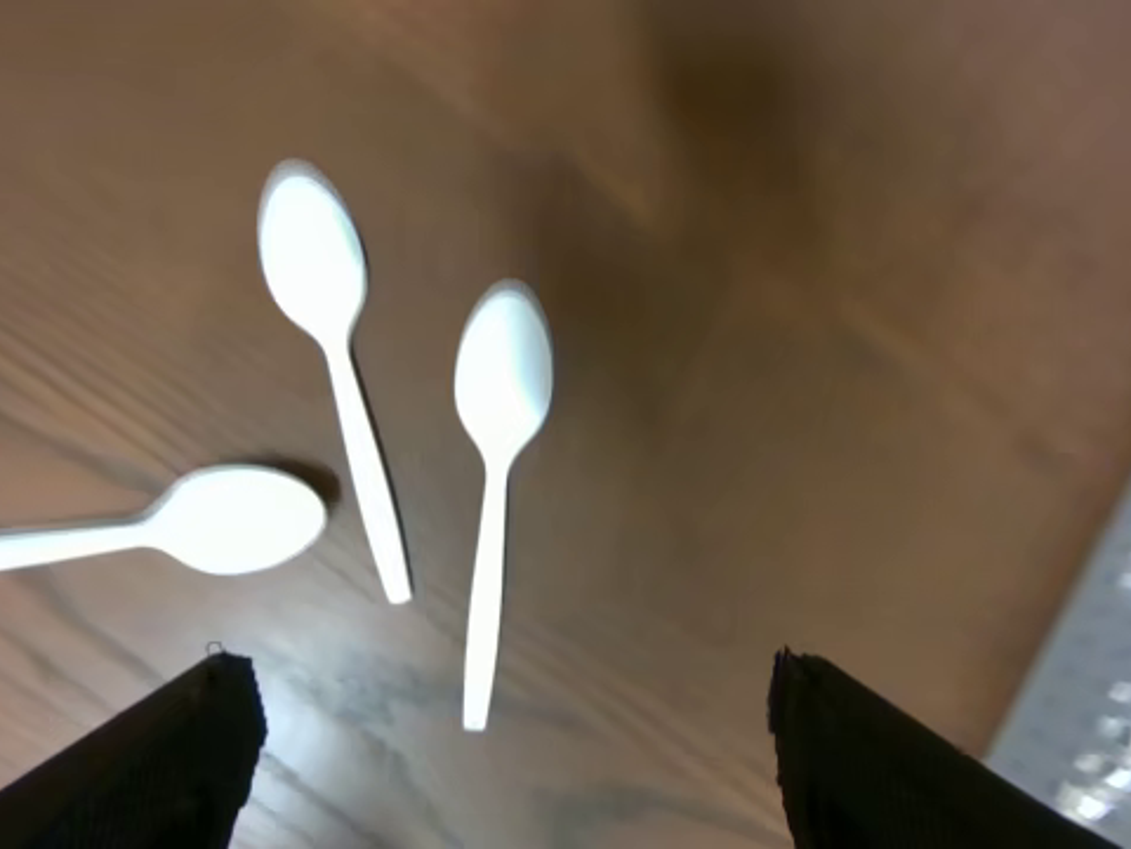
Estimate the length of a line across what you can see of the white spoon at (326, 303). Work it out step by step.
True size ≈ 14.3 cm
Edge pixels: (280, 163), (397, 514)
Size in the image = √((397 - 280)² + (514 - 163)²) = 370 px
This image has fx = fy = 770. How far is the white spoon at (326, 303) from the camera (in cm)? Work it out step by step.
Distance = focal length × true size / size in the image = 770 × 14.3 / 370 = 29.8 cm
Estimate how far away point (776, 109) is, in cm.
30.5
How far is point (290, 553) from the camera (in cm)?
28.2
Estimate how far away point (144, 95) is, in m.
0.292
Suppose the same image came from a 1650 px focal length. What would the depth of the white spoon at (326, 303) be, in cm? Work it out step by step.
Distance = focal length × true size / size in the image = 1650 × 14.3 / 370 = 63.8 cm
